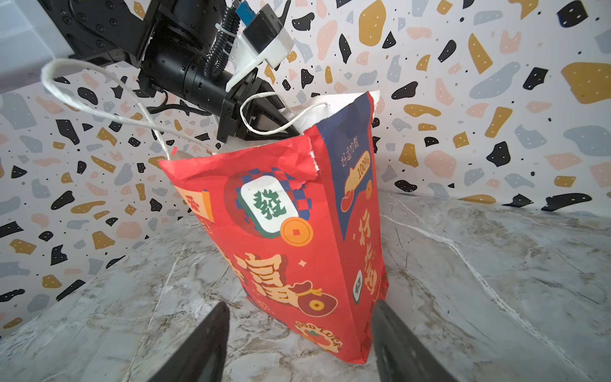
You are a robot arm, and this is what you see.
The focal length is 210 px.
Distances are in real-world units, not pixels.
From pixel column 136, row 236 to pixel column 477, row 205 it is 88 cm.
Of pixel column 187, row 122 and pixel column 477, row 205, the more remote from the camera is pixel column 187, row 122.
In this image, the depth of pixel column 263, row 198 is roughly 15 cm.
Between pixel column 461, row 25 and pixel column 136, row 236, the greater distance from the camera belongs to pixel column 136, row 236.
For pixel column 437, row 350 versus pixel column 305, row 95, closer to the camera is pixel column 437, row 350.
